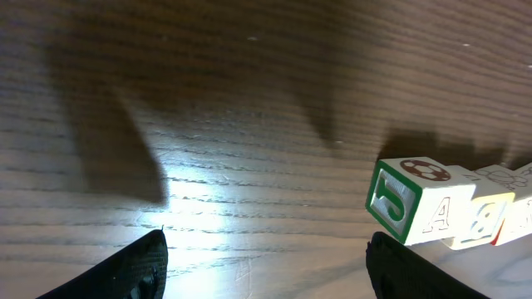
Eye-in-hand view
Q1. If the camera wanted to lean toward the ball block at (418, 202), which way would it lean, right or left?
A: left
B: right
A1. B

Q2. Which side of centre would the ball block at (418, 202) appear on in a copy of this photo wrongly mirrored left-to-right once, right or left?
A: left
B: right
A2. A

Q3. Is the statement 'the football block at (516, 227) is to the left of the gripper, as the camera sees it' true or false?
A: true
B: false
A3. B

